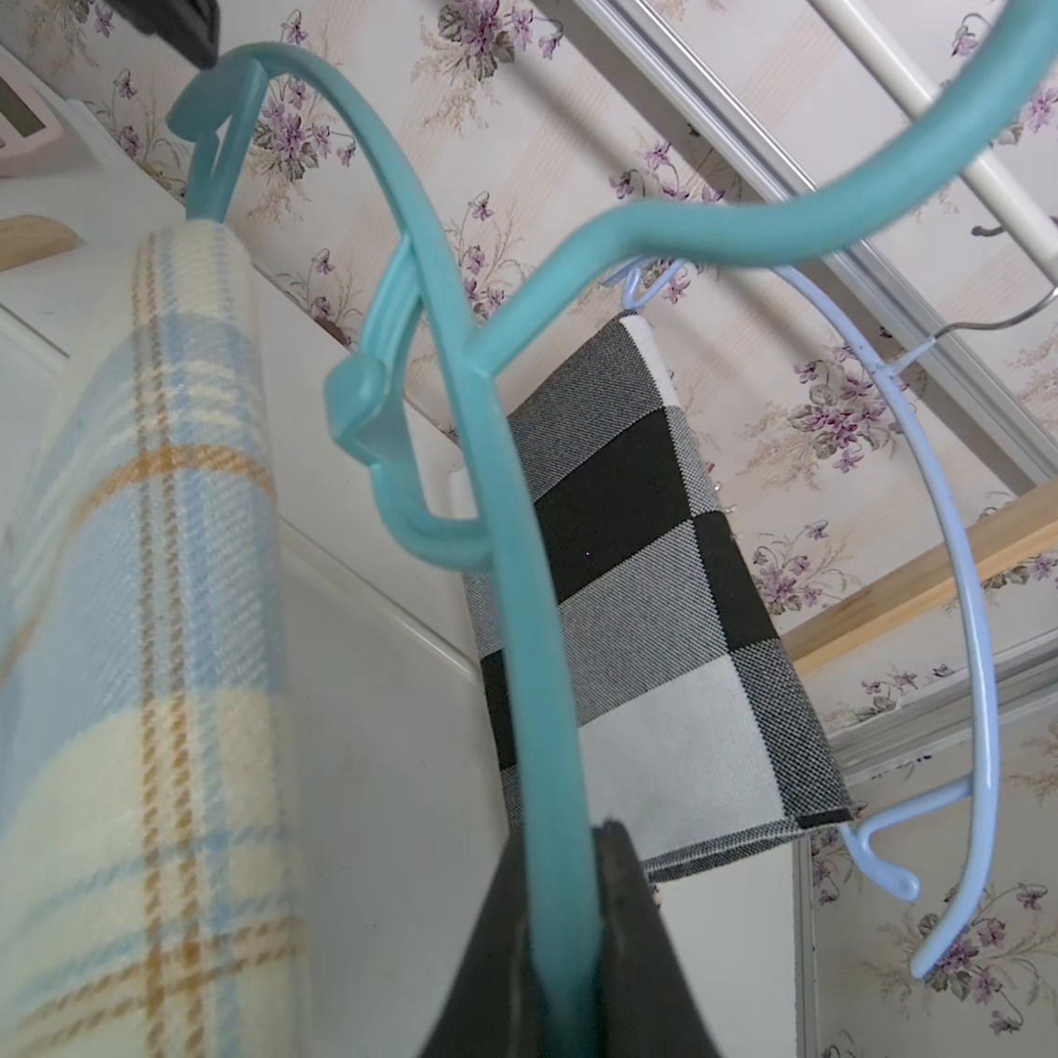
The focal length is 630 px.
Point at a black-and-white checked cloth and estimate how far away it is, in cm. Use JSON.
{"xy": [709, 765], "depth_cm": 31.6}
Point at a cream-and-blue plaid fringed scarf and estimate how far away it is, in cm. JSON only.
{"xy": [126, 862], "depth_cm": 10.0}
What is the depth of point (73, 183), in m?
0.542
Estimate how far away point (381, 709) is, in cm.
45.5
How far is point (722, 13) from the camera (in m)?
0.467
